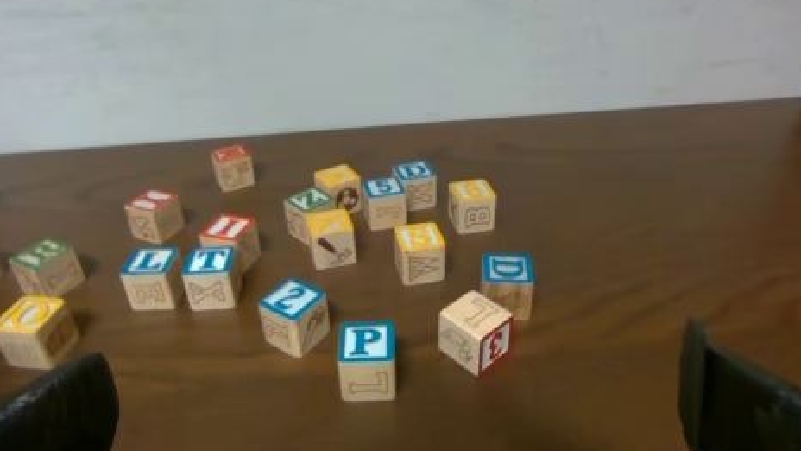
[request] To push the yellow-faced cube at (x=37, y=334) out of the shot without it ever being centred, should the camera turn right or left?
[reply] right
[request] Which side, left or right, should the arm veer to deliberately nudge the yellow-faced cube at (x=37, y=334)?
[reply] left
